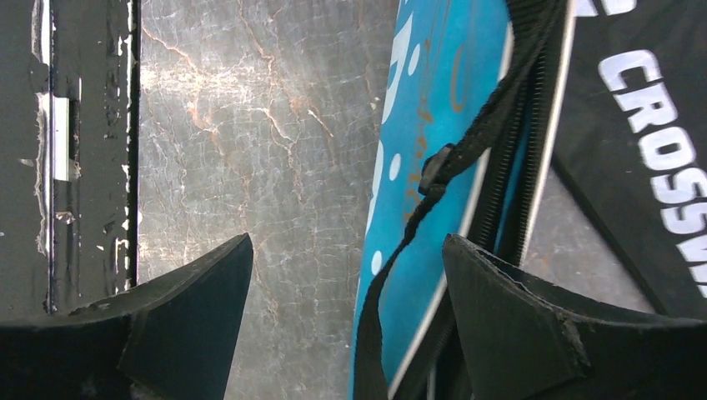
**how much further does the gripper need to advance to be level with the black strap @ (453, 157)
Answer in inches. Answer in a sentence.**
The axial distance from the jaws to the black strap @ (453, 157) is 0.2 inches.

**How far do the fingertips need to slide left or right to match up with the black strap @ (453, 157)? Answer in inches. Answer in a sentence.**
With respect to the gripper tips, the lateral displacement of the black strap @ (453, 157) is 1.4 inches to the right.

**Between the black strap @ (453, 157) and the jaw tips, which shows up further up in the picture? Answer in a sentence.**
The black strap @ (453, 157) is further up in the picture.

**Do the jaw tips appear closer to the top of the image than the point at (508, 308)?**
Yes.

